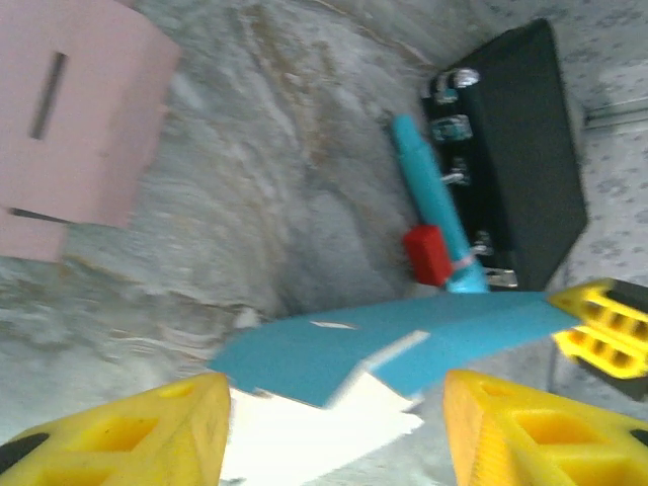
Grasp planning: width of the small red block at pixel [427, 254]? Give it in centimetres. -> 4.0 centimetres.
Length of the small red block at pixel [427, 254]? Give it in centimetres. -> 6.9 centimetres.
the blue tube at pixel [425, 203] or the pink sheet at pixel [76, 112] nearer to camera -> The pink sheet.
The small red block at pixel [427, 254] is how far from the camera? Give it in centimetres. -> 41.0 centimetres.
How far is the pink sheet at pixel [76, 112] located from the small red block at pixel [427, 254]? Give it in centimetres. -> 32.0 centimetres.
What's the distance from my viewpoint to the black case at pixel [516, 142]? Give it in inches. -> 17.2 inches.
